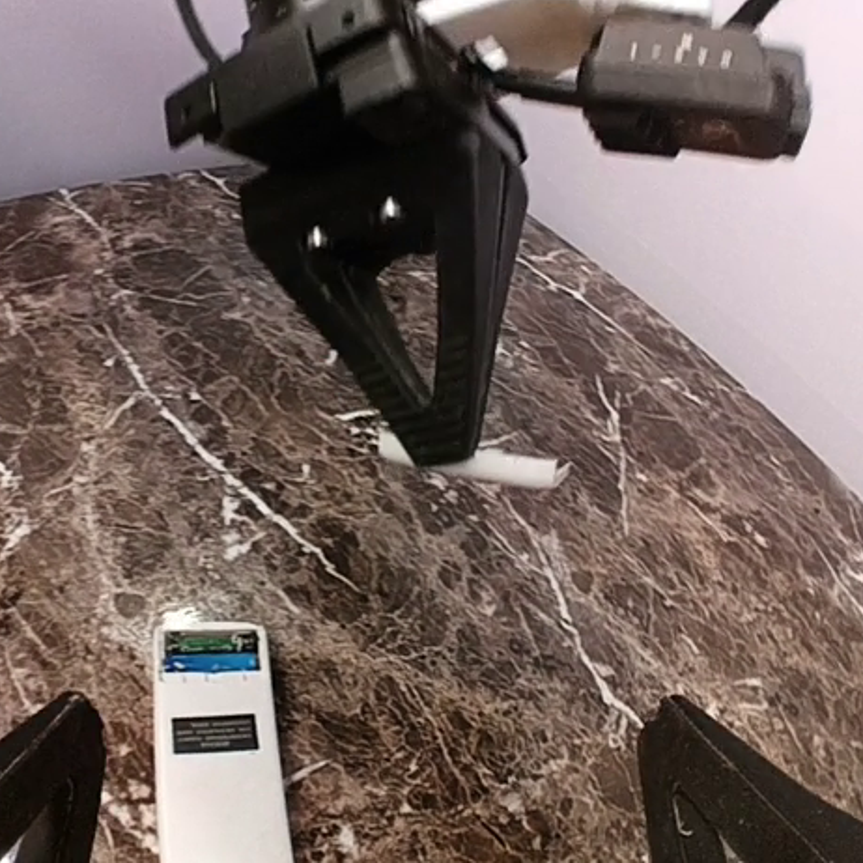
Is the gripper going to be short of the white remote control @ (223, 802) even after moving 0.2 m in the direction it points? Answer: No.
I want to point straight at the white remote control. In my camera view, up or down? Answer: Down.
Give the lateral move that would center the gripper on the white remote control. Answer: Left: 0.062 m.
